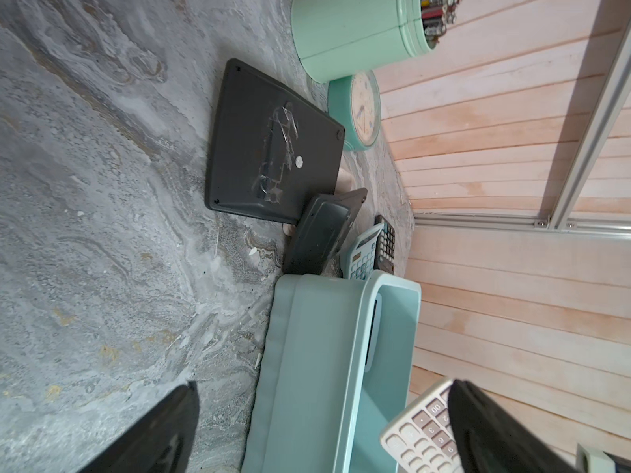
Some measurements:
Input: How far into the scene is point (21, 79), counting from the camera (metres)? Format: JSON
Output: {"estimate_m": 0.160}
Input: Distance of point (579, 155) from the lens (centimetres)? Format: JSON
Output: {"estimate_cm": 48.7}
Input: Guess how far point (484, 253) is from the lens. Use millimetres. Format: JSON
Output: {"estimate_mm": 780}
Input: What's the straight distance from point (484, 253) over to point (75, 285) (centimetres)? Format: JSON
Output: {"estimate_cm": 89.7}
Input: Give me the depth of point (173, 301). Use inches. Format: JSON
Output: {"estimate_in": 9.5}
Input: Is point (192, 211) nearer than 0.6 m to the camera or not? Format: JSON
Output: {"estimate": true}
